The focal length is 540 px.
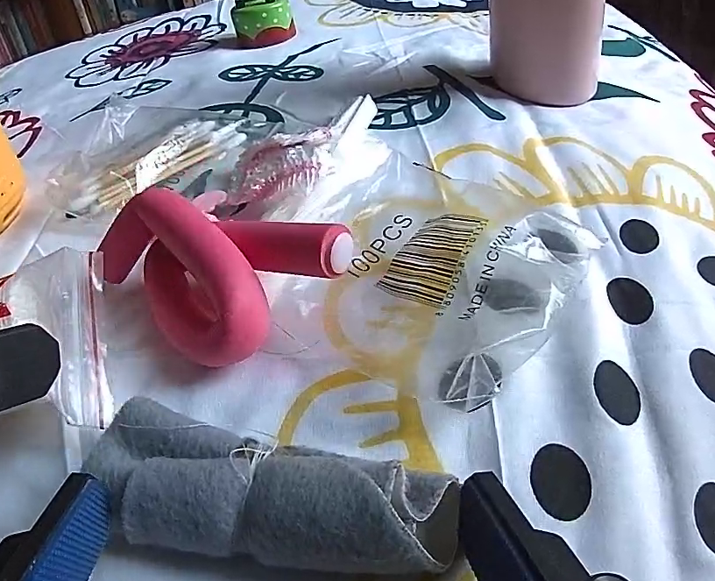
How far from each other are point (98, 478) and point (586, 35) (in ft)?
0.92

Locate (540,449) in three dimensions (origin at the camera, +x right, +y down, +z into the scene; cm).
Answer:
(4.7, 3.9, 12.8)

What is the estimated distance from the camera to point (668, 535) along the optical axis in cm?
10.6

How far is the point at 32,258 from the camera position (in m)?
0.20

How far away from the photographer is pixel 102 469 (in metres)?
0.11

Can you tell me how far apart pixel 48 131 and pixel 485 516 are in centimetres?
34.5

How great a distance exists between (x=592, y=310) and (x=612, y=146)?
0.367 ft

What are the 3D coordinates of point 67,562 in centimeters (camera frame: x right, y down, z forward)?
(-5.3, 5.0, 8.1)

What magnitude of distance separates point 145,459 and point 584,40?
0.879 feet

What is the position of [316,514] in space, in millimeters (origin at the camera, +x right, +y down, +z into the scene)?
(-7, 45, 102)

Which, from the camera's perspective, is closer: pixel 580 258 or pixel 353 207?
pixel 580 258

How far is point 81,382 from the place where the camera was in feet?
0.42

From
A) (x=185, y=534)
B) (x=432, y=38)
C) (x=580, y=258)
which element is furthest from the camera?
(x=432, y=38)

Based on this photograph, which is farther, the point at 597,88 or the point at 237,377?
the point at 597,88

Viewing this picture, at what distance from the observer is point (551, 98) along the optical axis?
0.26 meters

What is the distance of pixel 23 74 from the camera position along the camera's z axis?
17.97 inches

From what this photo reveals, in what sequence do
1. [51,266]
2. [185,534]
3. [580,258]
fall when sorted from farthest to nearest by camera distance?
[580,258] > [51,266] > [185,534]

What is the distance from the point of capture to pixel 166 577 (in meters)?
0.11

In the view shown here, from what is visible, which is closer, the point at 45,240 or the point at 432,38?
the point at 45,240

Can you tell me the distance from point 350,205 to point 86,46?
1.465 ft

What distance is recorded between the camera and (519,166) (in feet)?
0.71

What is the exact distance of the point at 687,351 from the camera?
144mm
